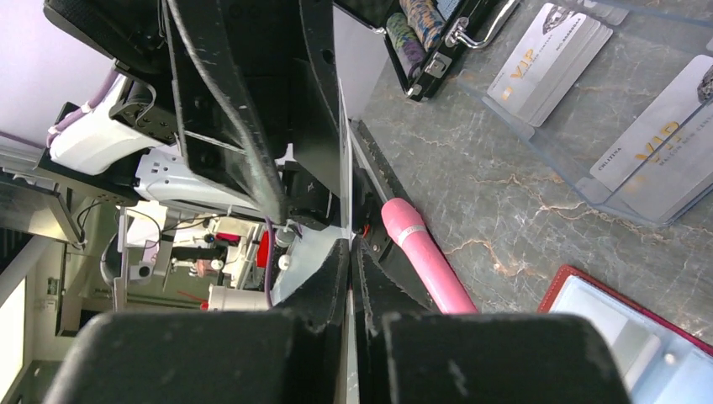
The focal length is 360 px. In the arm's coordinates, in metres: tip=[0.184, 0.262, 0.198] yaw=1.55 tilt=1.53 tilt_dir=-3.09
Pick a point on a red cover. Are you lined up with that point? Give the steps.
Red cover: at (567, 271)
Spot straight below the gripper: (613, 310)
Error right in the picture ~ -0.022 m
Error up in the picture ~ 0.036 m
Picture right, in the arm's axes = (cos(yaw), sin(yaw)) = (cos(1.55), sin(1.55)) = (0.021, 1.000)
Picture up, in the arm's axes = (-sin(yaw), cos(yaw)) = (-1.000, 0.021)
Move = error right * picture right + error up * picture up = -0.022 * (0.021, 1.000) + 0.036 * (-1.000, 0.021) = (-0.036, -0.021) m
New position = tip + move = (0.184, 0.262) + (-0.036, -0.021) = (0.148, 0.241) m
Length of the move = sqrt((-0.036)**2 + (-0.021)**2) = 0.042 m
Lined up (within 0.02 m)? 0.042 >= 0.02, so no
